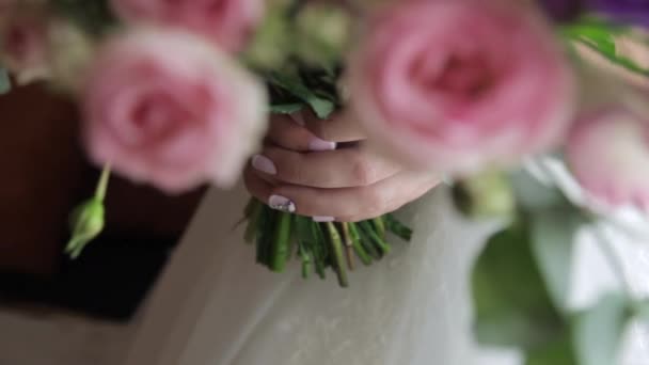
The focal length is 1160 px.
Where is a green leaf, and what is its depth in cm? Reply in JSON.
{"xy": [511, 295], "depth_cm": 36.8}
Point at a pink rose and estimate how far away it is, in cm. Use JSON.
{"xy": [171, 110], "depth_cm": 33.0}
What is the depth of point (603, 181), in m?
0.343
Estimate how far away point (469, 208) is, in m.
0.340
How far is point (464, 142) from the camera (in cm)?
32.2
